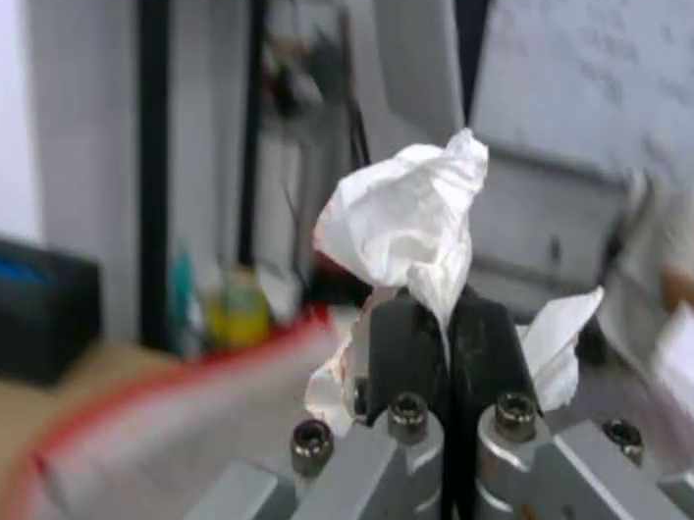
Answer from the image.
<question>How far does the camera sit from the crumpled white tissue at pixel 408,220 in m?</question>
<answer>~0.14m</answer>
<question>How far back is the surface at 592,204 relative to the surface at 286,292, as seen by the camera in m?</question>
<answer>~1.53m</answer>
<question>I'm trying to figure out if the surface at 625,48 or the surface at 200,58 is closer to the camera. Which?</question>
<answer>The surface at 200,58</answer>
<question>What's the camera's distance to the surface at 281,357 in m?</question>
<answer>~0.26m</answer>
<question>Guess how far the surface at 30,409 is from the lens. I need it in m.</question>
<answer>~0.63m</answer>
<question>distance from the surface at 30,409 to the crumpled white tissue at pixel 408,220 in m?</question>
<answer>~0.66m</answer>
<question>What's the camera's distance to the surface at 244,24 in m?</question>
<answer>~1.29m</answer>
